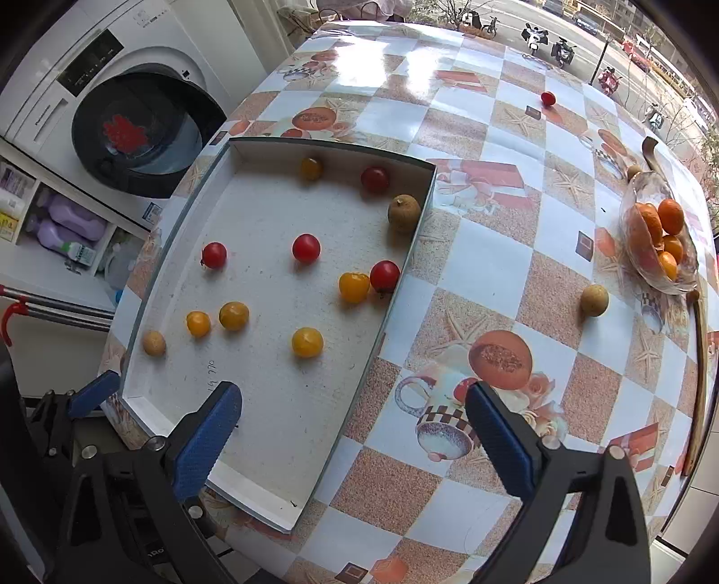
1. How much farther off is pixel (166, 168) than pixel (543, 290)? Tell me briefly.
44.6 centimetres.
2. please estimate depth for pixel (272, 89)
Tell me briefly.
It's roughly 28.6 centimetres from the lens.
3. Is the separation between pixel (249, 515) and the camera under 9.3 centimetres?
no
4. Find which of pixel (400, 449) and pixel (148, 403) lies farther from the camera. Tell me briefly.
Pixel (148, 403), I'd say.
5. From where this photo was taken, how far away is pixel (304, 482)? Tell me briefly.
Around 18.1 centimetres.
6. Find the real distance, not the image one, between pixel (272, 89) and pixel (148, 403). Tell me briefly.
42.4 centimetres
